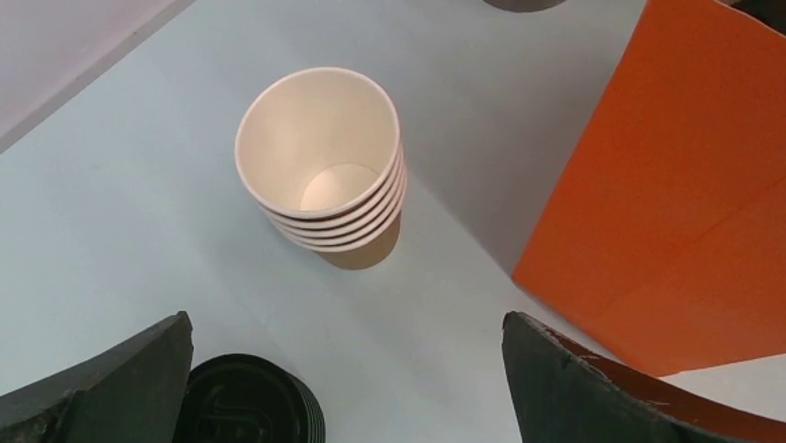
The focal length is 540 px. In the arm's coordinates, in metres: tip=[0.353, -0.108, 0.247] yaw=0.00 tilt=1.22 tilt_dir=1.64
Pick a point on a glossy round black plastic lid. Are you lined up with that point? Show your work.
Glossy round black plastic lid: pixel (250, 429)
Spot straight below the gripper: (413, 402)
Error right in the image ≈ -0.091 m
Error up in the image ≈ -0.019 m
Image right, in the arm's axes = (cos(yaw), sin(yaw)) = (cos(0.00), sin(0.00)) = (1.000, 0.000)
Image up, in the arm's axes = (-sin(yaw), cos(yaw)) = (0.000, 1.000)
Move = error right · image right + error up · image up = -0.091 · (1.000, 0.000) + (-0.019) · (0.000, 1.000) = (-0.091, -0.019) m
New position = tip + move = (0.353, -0.108) + (-0.091, -0.019) = (0.262, -0.127) m
Length of the move = √((-0.091)² + (-0.019)²) = 0.093 m
Lined up (within 0.02 m)? 0.093 ≥ 0.02, so no
